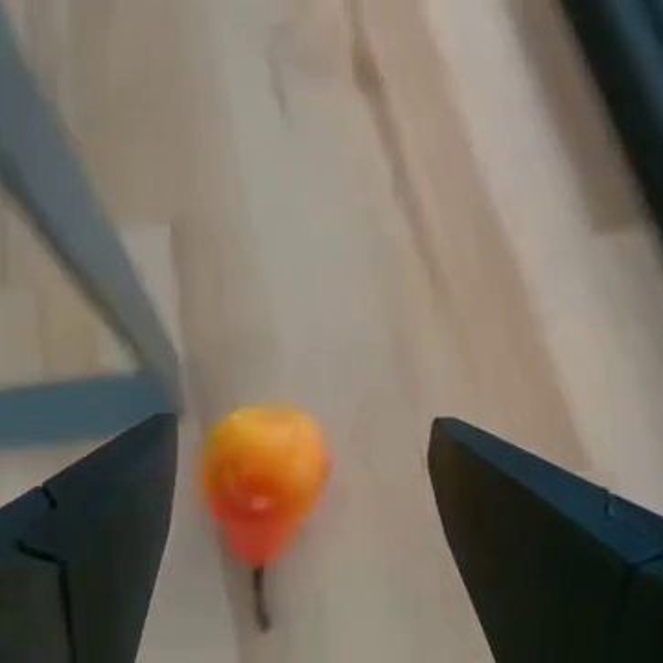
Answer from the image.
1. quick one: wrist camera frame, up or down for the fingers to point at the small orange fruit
Down.
